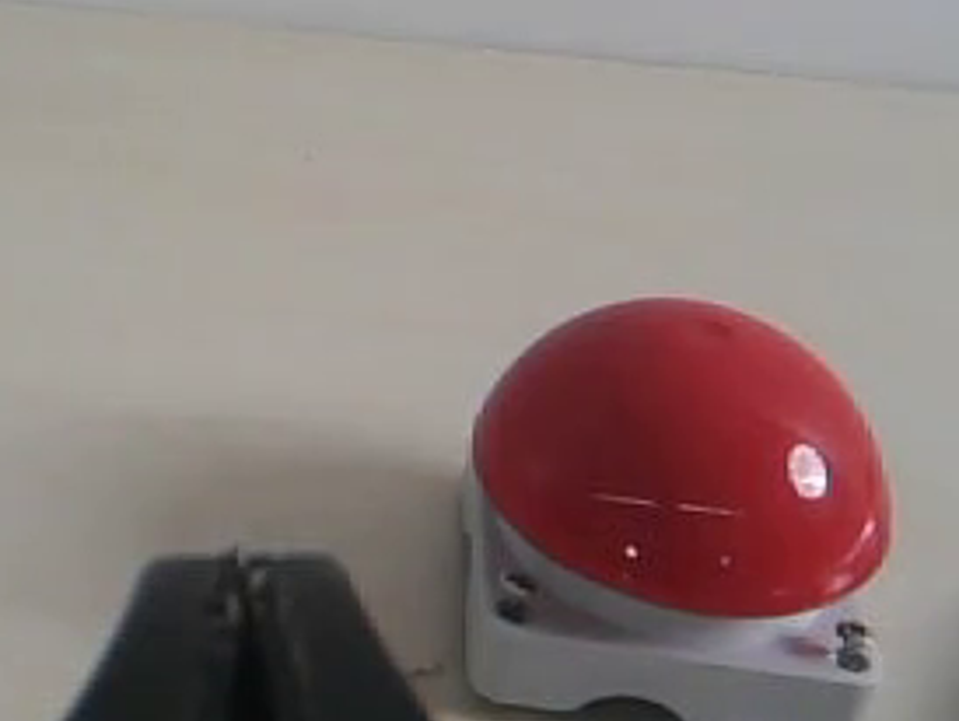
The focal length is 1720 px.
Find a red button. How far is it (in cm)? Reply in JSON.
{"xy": [680, 456], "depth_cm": 36.0}
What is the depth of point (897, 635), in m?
0.417
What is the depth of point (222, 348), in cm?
51.4
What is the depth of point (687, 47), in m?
0.691
